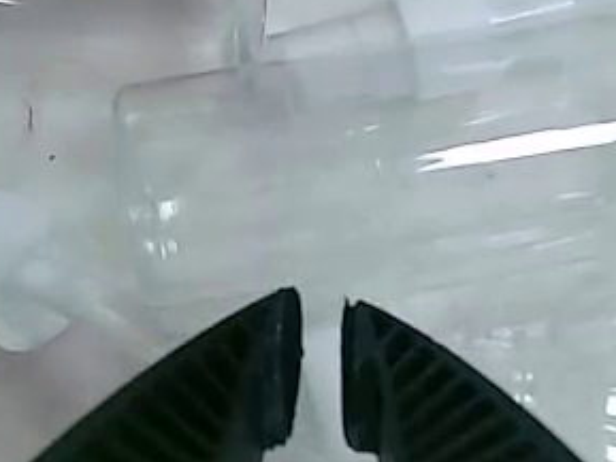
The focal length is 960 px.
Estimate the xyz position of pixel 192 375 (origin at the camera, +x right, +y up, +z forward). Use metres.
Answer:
(-0.014, -0.018, 0.121)

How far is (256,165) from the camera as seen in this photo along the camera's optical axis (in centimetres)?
18.5

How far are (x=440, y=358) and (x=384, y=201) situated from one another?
0.198ft

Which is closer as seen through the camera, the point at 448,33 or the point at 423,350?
the point at 423,350

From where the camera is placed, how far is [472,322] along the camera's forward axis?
0.572 feet

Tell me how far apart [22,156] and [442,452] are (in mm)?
115

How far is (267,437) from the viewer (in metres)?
0.127

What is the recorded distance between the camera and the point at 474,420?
0.113 m

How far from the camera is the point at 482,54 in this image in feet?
0.633

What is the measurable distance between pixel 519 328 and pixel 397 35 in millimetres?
65

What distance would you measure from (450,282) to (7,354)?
81mm

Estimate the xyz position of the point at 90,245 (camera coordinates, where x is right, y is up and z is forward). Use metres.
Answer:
(-0.040, -0.003, 0.182)

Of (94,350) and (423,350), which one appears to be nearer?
(423,350)

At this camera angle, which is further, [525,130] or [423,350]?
[525,130]

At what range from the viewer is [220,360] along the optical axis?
125mm

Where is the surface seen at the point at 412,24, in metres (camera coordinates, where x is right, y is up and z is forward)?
(0.022, 0.043, 0.197)

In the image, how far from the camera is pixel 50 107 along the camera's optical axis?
19.5cm

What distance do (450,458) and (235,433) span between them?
2.5cm

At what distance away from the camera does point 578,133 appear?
185 mm

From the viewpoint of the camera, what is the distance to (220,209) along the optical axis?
0.183 m
